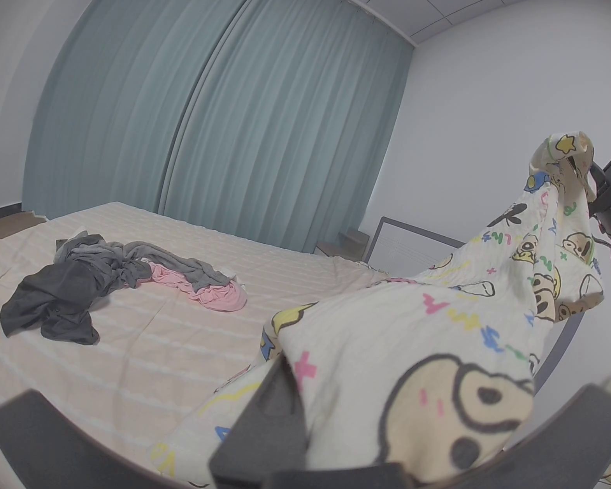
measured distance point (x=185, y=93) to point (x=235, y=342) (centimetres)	164.2
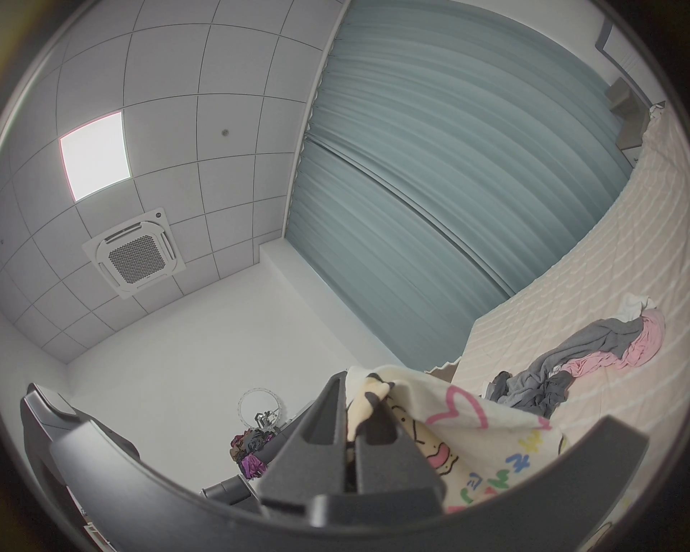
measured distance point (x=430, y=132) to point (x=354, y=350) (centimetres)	229.2
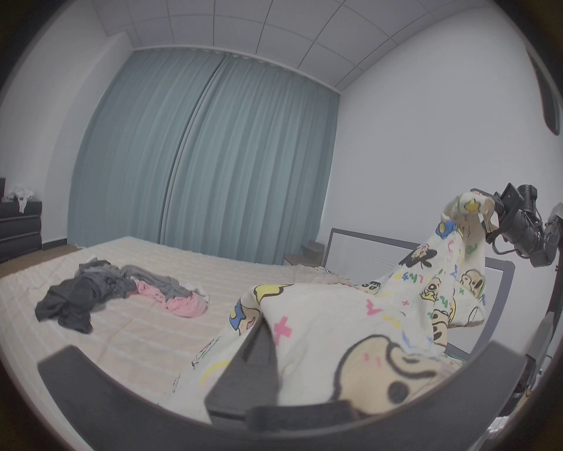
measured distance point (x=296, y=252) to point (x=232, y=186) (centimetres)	106.4
